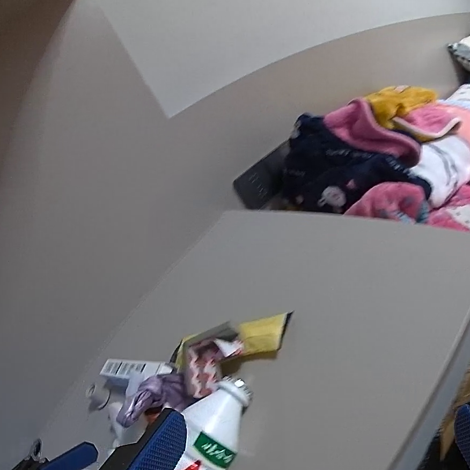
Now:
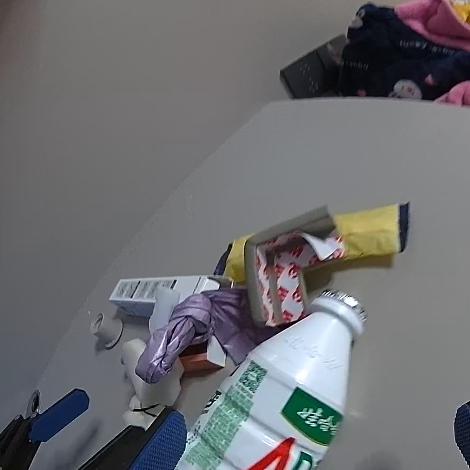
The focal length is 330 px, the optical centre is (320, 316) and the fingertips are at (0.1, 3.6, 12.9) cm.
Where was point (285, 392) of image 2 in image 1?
[195, 434]
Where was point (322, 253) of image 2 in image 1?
[227, 352]
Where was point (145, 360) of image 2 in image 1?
[121, 413]
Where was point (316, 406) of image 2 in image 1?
[213, 443]
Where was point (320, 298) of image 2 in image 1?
[221, 381]
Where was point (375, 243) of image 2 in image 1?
[265, 343]
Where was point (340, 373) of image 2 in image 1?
[231, 426]
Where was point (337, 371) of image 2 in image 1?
[229, 424]
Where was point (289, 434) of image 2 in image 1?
[197, 458]
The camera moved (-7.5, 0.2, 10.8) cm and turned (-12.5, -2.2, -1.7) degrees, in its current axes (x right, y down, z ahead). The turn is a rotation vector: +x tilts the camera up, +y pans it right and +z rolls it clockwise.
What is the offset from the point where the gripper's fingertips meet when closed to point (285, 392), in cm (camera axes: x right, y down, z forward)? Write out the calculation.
Match in image 1: (195, 434)
Lens distortion: too large to triangulate
Depth: about 14.6 cm
Right of the camera = (x - centre x) * depth / focal length = (285 - 320) * 14.6 / 330 = -1.5 cm
Down from the camera = (y - centre y) * depth / focal length = (392 - 316) * 14.6 / 330 = 3.4 cm
Offset = (right, down, depth) - fingertips = (-1.5, 3.4, 14.6) - (0.1, 3.6, 12.9) = (-1.6, -0.2, 1.7) cm
Is that point where the fingertips would close? no
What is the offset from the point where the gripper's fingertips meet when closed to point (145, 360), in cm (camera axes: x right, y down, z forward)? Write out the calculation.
Match in image 1: (121, 413)
Lens distortion: too large to triangulate
Depth: about 15.3 cm
Right of the camera: about -9.1 cm
Down from the camera: about 2.3 cm
Offset = (right, down, depth) - fingertips = (-9.1, 2.3, 15.3) - (0.1, 3.6, 12.9) = (-9.2, -1.3, 2.4) cm
Is that point where the fingertips would close? no
